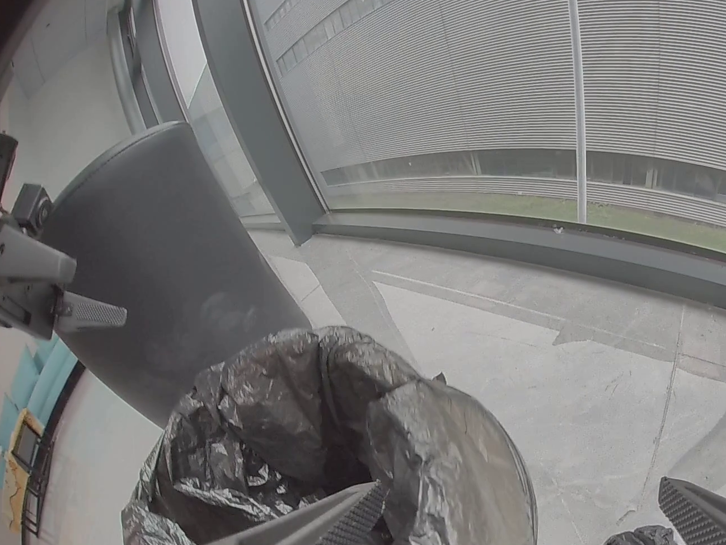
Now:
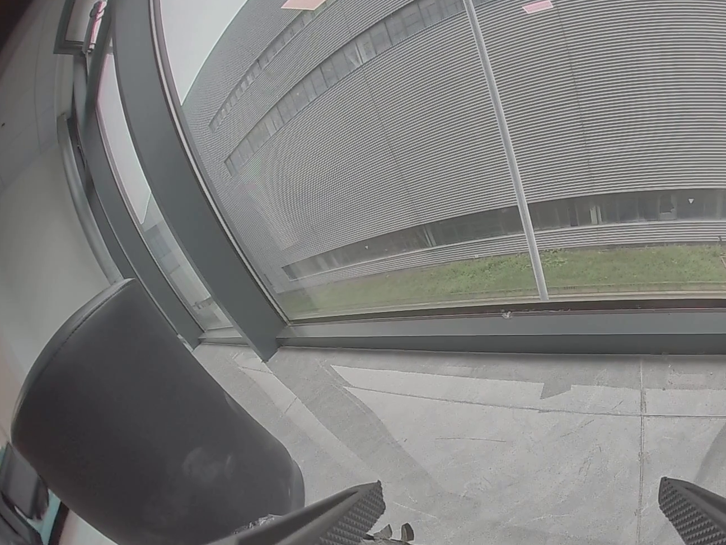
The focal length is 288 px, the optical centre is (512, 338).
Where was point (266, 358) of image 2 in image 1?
[300, 242]
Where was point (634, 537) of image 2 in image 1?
[648, 463]
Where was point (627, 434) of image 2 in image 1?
[659, 366]
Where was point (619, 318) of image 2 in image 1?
[672, 257]
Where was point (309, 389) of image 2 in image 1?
[341, 273]
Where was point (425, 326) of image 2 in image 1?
[472, 227]
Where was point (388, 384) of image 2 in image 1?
[423, 276]
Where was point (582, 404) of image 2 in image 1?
[619, 328]
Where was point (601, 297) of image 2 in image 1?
[657, 234]
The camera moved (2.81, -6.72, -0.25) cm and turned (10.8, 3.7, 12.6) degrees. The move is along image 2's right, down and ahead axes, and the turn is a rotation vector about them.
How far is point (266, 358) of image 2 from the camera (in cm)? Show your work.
In image 1: (300, 242)
Lens distortion: too large to triangulate
Depth by eye ≈ 80.8 cm
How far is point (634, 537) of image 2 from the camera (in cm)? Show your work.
In image 1: (648, 463)
Lens distortion: too large to triangulate
Depth by eye ≈ 27.2 cm
